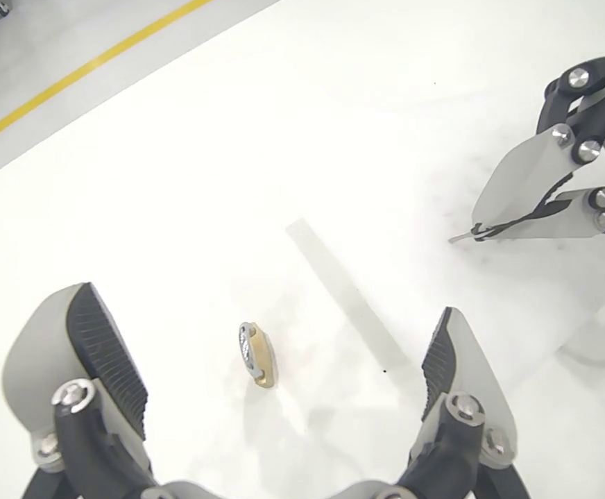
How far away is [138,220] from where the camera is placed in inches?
12.83

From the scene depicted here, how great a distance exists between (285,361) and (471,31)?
41.2cm

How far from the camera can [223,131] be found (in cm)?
36.7

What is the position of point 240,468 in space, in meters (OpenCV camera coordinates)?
(-0.045, 0.160, 0.219)

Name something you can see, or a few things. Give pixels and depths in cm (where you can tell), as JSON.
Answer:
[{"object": "small brass lock", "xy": [257, 364], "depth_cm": 20.2}, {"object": "table", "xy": [339, 103], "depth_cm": 36.7}, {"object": "key", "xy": [465, 235]}]

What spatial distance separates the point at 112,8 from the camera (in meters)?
1.934

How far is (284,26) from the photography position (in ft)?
1.419

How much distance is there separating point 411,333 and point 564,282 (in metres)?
0.126

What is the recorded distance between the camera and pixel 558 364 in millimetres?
235

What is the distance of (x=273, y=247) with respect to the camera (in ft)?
0.981

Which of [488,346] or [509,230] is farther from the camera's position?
[488,346]

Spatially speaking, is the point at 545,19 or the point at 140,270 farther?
the point at 545,19

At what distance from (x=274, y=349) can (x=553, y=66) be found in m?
0.403

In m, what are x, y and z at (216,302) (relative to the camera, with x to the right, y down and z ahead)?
(-0.074, 0.046, 0.280)

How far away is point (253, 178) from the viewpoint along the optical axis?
335mm

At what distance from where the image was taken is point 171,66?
0.426m

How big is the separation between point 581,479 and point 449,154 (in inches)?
10.88

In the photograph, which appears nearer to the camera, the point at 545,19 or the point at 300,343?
the point at 300,343
